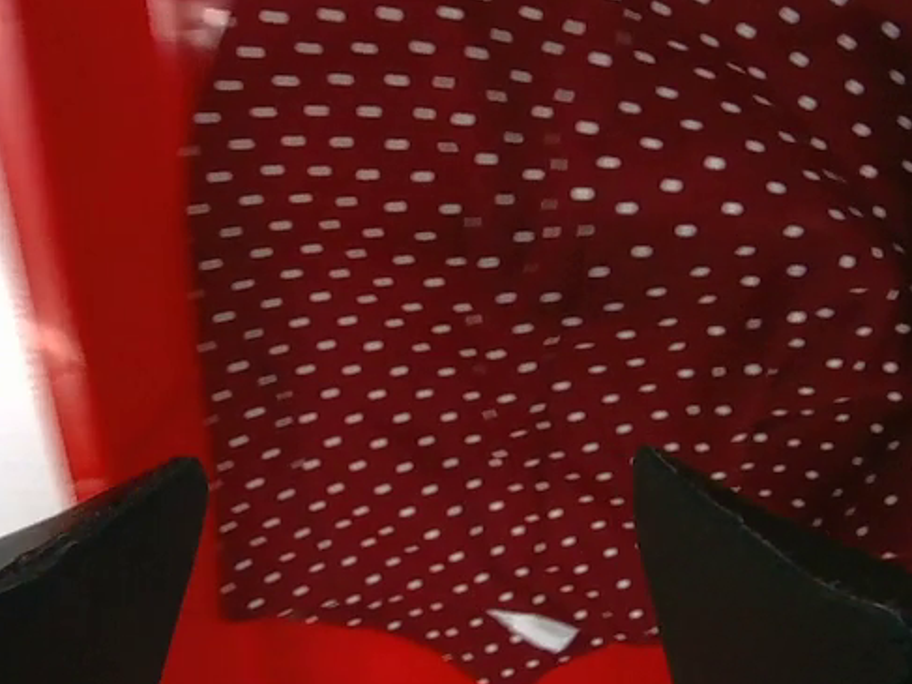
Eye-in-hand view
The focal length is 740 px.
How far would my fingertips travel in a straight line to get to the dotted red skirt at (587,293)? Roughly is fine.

about 8 cm

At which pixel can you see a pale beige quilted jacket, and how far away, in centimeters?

not in this picture

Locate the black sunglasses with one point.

no black sunglasses in this image

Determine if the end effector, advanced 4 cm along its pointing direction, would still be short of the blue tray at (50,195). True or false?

not in the image

